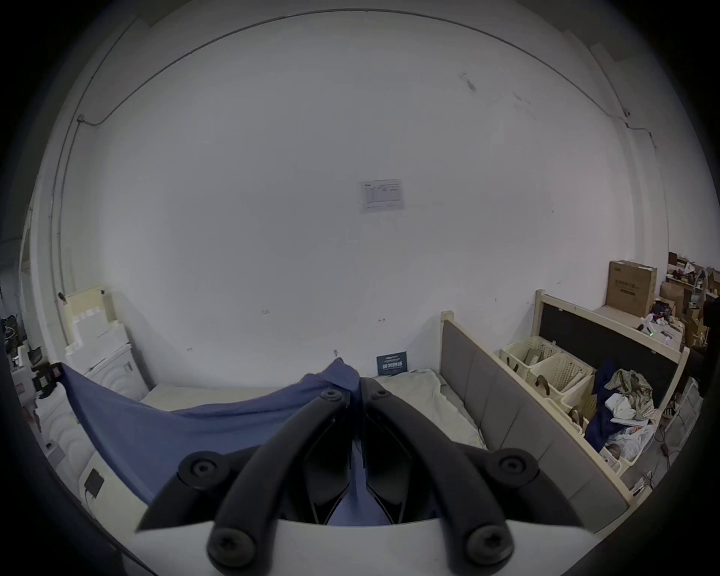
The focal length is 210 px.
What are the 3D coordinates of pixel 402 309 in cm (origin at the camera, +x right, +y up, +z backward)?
(22.5, -11.4, -111.7)

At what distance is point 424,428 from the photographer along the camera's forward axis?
6.1 centimetres

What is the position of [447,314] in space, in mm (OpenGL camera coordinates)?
(458, -134, -1051)

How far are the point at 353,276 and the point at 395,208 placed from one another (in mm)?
398

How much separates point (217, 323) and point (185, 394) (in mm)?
577

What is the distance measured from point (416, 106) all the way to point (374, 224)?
2.482 feet

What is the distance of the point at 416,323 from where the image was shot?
44.87 inches

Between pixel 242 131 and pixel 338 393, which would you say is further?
pixel 242 131

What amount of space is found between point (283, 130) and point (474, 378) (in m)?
1.449

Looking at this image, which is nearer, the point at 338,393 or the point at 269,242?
the point at 338,393

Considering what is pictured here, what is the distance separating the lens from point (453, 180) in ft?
3.246

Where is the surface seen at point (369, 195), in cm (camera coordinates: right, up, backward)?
(4.5, 45.5, -97.8)

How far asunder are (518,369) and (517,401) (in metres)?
0.835

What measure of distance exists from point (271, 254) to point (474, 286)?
1129 millimetres

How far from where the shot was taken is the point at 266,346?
1095 millimetres

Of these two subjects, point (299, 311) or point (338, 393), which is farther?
point (299, 311)

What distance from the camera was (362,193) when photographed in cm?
97.3

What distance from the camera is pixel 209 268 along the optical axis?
3.205 feet

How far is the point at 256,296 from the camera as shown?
3.393ft

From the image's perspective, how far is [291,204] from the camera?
3.132 feet

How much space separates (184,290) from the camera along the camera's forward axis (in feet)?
3.229
